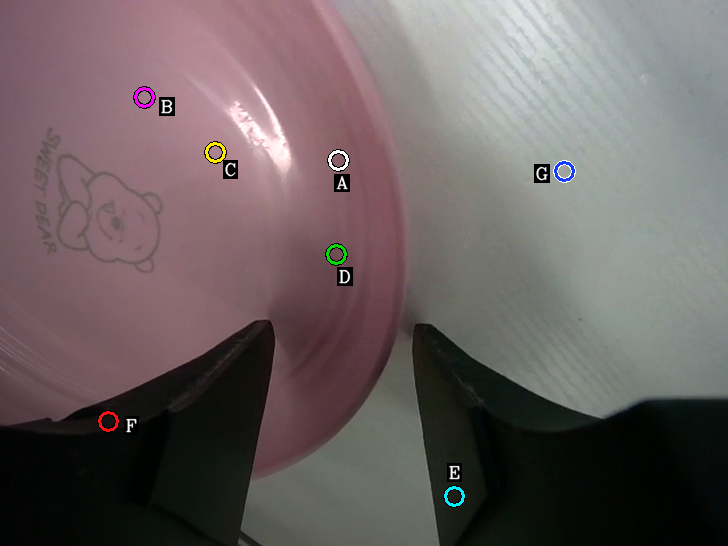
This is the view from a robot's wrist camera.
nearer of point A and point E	point E
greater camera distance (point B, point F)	point B
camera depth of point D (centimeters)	13.8
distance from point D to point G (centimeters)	6.8
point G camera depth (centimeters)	11.8
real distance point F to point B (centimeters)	9.9
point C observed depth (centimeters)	13.1
